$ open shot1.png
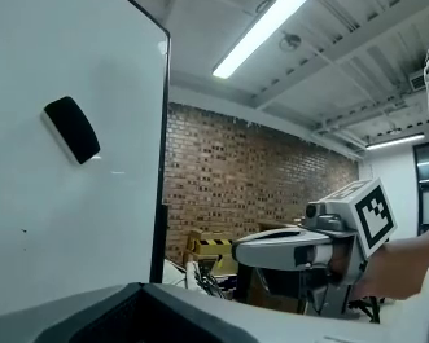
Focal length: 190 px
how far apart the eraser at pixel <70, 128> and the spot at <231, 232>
253 cm
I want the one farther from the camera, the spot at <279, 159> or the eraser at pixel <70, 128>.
The spot at <279, 159>
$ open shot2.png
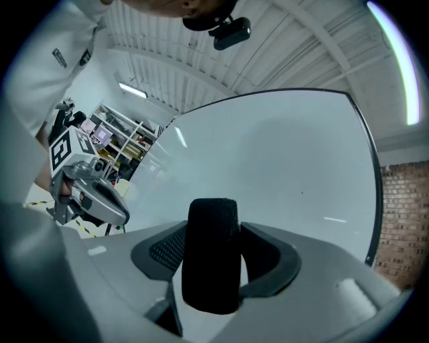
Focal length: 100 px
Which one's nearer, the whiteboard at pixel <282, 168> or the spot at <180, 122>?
The whiteboard at pixel <282, 168>
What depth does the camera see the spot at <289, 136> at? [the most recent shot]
21 cm
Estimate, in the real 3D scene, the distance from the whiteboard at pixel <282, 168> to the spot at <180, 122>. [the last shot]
80 cm
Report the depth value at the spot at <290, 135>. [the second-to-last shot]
346 cm
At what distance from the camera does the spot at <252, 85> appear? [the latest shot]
151 cm
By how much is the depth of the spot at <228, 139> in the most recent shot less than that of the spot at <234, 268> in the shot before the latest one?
180 cm
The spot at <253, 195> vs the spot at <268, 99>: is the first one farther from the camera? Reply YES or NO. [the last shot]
NO
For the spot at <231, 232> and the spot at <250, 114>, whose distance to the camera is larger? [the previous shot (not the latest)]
The spot at <250, 114>
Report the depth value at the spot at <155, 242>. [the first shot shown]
47 cm
